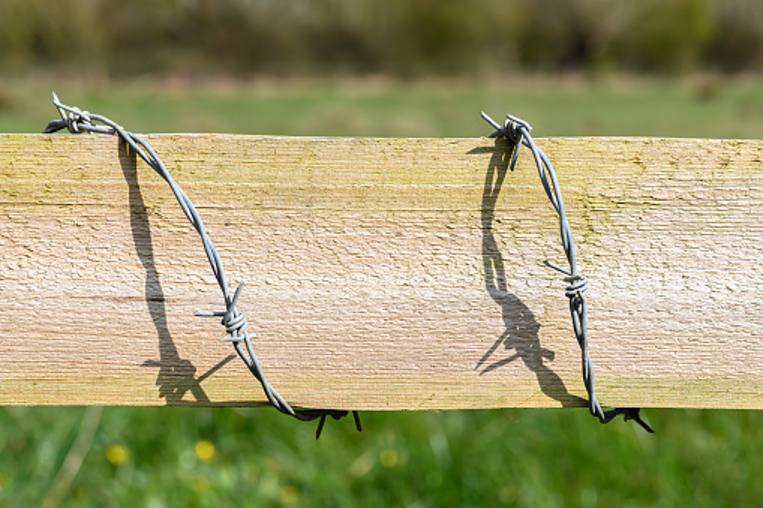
Q: At what distance from the camera does the barbed wire @ (x=212, y=252) appear? (Unit: cm)
A: 48.3
